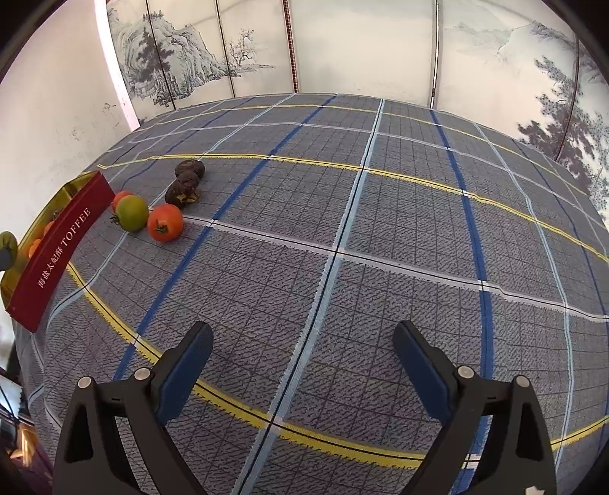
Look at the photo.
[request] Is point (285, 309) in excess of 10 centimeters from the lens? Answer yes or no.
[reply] yes
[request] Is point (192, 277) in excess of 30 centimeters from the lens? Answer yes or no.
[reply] no
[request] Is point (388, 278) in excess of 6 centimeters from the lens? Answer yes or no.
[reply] yes
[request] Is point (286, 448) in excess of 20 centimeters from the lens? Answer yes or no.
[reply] no
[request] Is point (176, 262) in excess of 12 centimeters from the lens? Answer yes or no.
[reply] yes
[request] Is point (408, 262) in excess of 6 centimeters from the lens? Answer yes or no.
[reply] yes
